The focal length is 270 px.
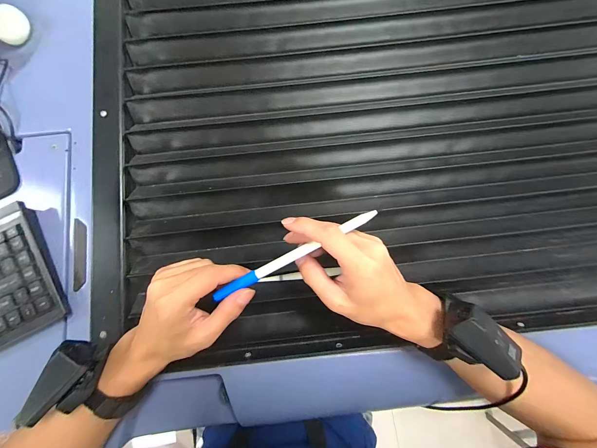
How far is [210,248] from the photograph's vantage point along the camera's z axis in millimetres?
354

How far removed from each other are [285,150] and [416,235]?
0.203 metres

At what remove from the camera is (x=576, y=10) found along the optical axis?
0.374 metres

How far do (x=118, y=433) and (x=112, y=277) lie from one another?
0.173m

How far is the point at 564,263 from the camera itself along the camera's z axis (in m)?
0.327

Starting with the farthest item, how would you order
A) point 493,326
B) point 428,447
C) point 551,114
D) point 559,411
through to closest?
point 428,447 > point 551,114 > point 559,411 > point 493,326

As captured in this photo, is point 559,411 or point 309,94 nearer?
point 559,411

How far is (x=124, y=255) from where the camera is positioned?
33.4cm

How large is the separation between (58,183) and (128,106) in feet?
0.436

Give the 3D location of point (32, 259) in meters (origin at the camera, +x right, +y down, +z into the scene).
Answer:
(-0.304, 0.041, 0.310)

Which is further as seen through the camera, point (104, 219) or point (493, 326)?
point (104, 219)

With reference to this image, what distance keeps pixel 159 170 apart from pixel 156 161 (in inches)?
0.50

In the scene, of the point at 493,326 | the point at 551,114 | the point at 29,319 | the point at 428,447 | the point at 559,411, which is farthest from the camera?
the point at 428,447

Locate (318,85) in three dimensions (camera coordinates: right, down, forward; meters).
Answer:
(0.027, -0.192, 0.378)

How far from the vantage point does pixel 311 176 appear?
368 mm

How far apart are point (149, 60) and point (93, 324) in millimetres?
352

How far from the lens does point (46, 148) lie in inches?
13.77

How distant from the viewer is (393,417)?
1172mm

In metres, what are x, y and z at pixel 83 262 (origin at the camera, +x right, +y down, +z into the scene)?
(-0.262, 0.047, 0.331)

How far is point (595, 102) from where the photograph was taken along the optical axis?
0.355 metres

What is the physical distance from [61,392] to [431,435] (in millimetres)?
1327

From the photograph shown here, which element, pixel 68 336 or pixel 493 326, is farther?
pixel 68 336

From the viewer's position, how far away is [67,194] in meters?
0.347
